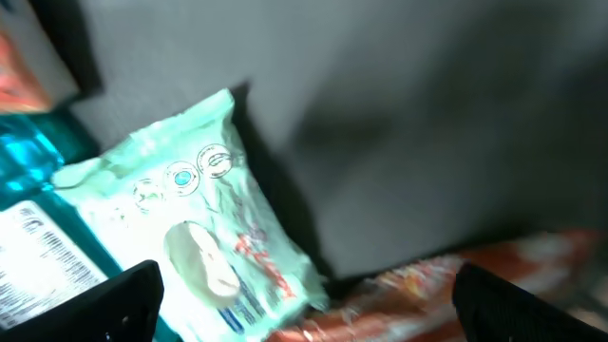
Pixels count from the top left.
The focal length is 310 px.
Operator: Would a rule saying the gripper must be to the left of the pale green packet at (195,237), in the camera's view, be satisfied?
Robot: no
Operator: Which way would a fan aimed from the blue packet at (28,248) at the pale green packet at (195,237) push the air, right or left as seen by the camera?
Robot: right
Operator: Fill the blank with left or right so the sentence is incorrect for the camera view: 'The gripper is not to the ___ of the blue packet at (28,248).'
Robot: right
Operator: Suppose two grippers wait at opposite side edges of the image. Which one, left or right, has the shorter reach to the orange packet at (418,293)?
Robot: right
